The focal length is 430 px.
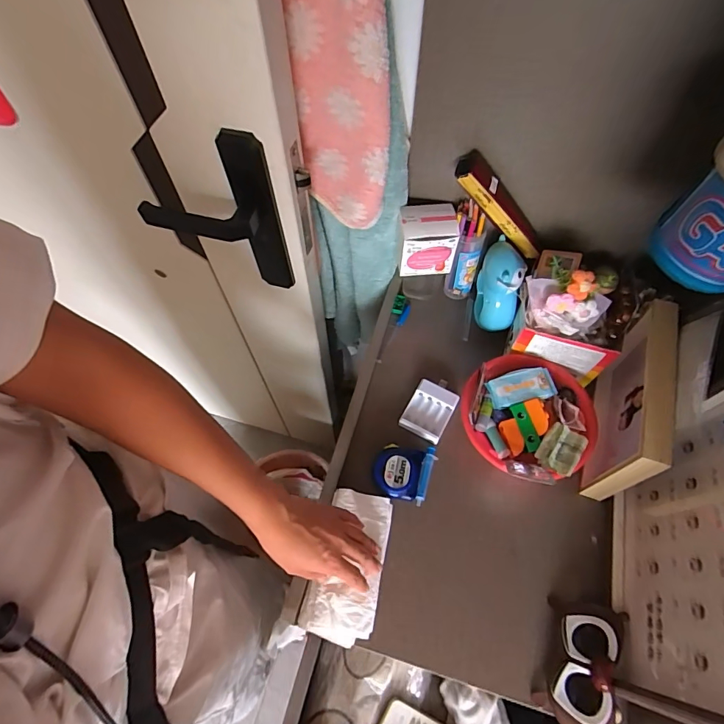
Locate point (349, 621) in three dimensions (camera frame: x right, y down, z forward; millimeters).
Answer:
(-13, 287, 471)

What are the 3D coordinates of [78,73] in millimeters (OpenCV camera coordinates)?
(-277, -282, 416)

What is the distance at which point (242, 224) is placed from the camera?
470mm

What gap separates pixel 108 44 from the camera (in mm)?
380

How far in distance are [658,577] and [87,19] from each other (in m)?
0.761

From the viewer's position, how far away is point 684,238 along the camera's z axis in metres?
0.368

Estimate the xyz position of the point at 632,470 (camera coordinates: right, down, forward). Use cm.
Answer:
(29.3, 11.8, 46.1)

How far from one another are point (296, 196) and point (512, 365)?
14.55 inches

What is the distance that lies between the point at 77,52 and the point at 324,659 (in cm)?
72.2

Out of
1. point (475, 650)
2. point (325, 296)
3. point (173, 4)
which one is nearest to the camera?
point (173, 4)

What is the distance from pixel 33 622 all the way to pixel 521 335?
55.8 centimetres

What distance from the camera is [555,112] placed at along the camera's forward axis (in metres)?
0.493

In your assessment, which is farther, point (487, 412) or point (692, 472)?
point (487, 412)

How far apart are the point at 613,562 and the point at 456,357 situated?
0.337 m

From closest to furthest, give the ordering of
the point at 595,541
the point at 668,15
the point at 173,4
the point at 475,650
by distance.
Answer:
the point at 173,4 < the point at 668,15 < the point at 475,650 < the point at 595,541

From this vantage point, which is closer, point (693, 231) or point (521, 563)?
point (693, 231)

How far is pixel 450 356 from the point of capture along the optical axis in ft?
2.244

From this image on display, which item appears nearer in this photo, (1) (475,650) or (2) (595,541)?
(1) (475,650)

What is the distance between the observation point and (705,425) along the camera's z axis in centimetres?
42.8

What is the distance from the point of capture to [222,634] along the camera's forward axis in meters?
0.422

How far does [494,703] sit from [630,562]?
231 millimetres

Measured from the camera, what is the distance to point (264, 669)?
1.907ft

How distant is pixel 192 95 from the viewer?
0.396m
